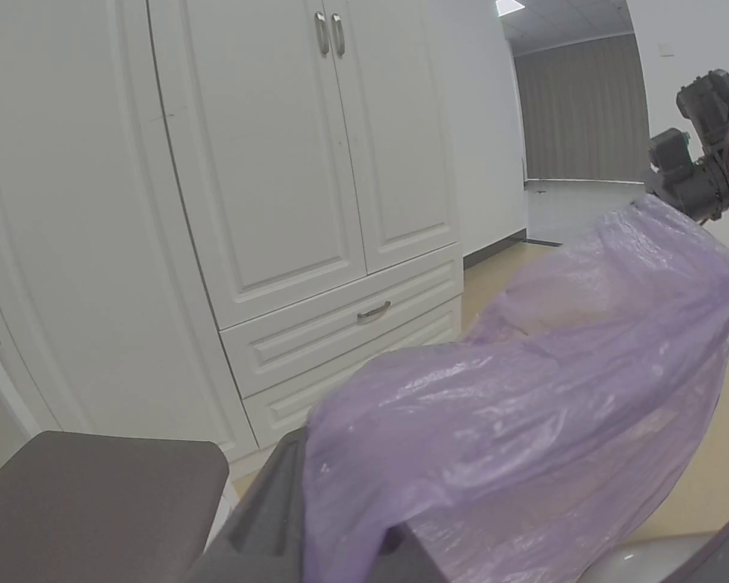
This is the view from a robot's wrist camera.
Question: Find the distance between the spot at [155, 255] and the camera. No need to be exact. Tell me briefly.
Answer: About 0.50 m from the camera.

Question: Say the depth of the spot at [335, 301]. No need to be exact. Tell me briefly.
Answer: Roughly 0.77 m.

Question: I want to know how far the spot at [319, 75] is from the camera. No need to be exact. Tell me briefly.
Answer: Maybe 0.61 m.

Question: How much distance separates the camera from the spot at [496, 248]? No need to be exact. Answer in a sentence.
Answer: It's 2.27 m away.

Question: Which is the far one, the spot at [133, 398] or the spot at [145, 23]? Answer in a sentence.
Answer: The spot at [133, 398] is farther.

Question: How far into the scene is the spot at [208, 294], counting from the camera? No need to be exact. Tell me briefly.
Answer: Maybe 0.58 m.

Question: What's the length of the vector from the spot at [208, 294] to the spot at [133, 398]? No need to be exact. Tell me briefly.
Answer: approx 0.28 m

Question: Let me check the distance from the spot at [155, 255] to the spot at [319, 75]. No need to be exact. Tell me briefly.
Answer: Around 0.53 m.

